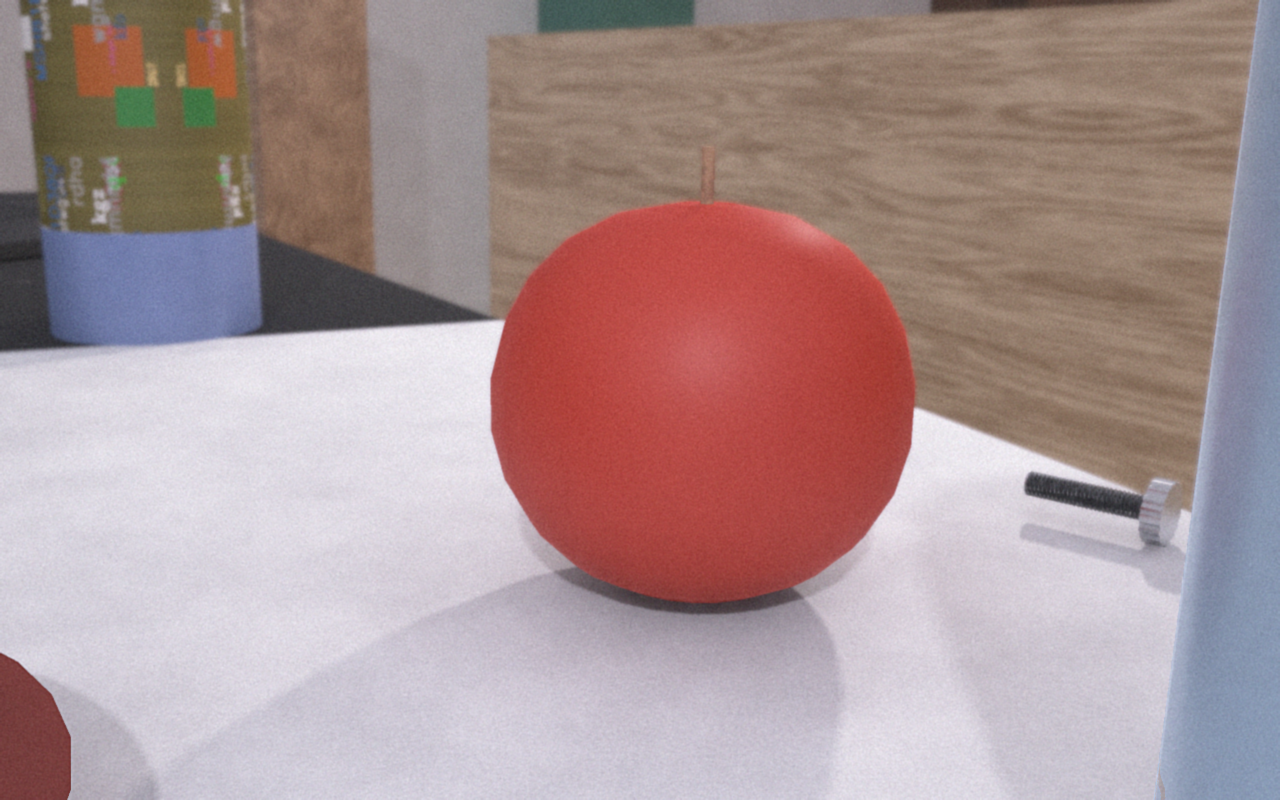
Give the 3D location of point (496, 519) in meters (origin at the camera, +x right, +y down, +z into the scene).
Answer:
(-0.032, 0.026, 0.277)

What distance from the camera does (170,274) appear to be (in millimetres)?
447

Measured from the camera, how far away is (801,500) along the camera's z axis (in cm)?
20.4

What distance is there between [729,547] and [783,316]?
39mm

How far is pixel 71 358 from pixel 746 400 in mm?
312

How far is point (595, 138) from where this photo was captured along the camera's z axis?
1.088 metres

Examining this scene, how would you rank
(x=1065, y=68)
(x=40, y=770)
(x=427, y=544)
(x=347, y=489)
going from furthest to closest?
(x=1065, y=68), (x=347, y=489), (x=427, y=544), (x=40, y=770)

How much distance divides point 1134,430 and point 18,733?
615 mm

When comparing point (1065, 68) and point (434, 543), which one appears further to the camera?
point (1065, 68)

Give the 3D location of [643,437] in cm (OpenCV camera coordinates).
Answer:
(0.1, 0.6, 19.9)

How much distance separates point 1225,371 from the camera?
0.104 metres

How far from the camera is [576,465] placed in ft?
0.673

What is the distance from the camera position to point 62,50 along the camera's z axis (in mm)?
425

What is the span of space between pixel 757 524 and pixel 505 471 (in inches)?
1.98

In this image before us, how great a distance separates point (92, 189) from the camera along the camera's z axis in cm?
43.5

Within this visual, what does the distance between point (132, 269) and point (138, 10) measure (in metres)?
0.088

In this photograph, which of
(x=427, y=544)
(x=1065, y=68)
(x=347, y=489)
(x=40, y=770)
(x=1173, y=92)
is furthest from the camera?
(x=1065, y=68)

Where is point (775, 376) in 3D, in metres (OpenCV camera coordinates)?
(0.021, -0.004, 0.198)

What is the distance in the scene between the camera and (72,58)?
42.5 centimetres

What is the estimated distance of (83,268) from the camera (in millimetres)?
443

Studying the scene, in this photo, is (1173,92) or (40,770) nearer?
(40,770)

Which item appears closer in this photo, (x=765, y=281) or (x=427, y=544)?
(x=765, y=281)

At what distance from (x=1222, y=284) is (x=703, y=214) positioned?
11.7cm
